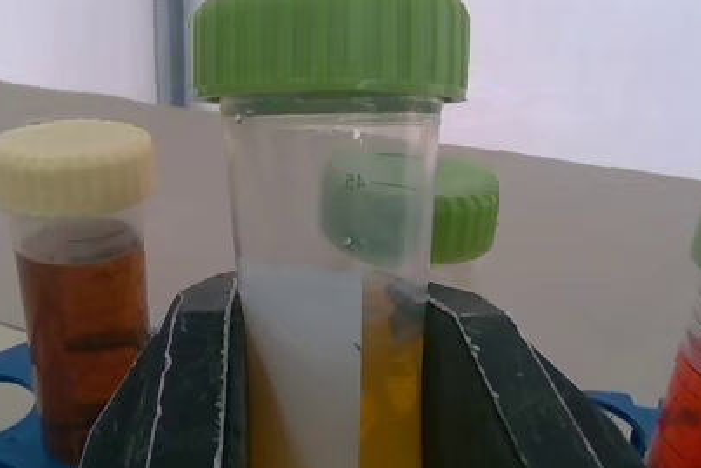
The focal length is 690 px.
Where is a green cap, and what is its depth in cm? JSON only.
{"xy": [317, 35], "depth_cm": 6.8}
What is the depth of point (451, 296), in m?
0.084
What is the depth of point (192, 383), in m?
0.066
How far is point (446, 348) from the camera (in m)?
0.077
